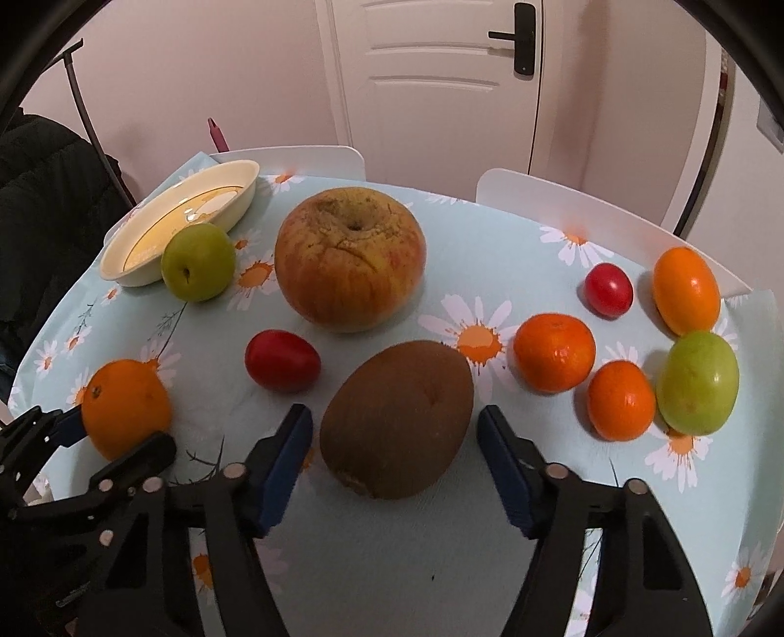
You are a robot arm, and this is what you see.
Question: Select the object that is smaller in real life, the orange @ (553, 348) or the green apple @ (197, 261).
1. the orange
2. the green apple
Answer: 1

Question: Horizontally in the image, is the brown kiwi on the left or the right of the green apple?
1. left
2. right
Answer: 2

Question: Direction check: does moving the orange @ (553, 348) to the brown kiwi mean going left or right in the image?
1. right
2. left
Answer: 2

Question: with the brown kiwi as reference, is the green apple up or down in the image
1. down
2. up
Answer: 2

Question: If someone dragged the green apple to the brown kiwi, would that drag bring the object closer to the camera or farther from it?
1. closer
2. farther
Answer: 1

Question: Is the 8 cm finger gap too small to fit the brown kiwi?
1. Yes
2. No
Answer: 2

